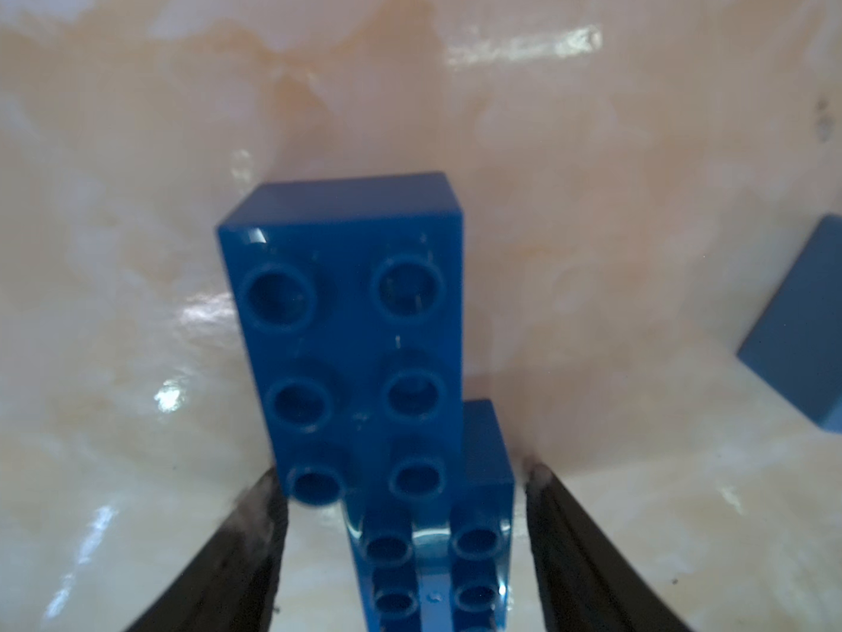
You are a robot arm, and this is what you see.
1. Please tell me how far I should go up or down in the gripper's frame to center on the dark blue studded plastic brick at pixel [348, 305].
Up: 2.3 in
2. how far left-right is the dark blue studded plastic brick relative to the hand
Left: 0.3 in
3. Please tell me the depth of the dark blue studded plastic brick as seen from the camera.
2.1 in
